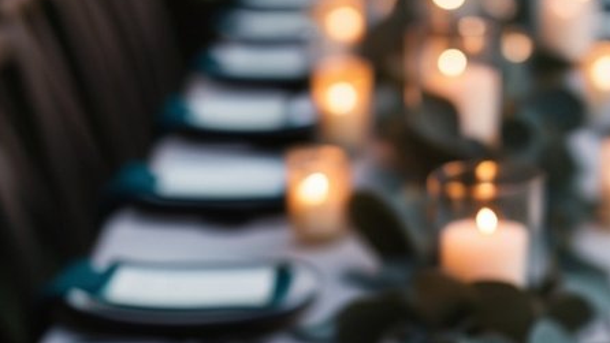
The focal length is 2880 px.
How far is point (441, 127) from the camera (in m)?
2.872
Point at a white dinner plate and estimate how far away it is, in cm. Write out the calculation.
Position in the image: (203, 313)
Opposite edges: (73, 309), (316, 293)
Size in the image = √((316 - 73)² + (309 - 293)²) = 244 px
True size ≈ 22.1 cm
Distance from the camera = focal length × true size / size in the image = 2880 × 22.1 / 244 = 260.9 cm
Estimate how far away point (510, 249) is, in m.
2.409
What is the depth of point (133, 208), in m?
3.143
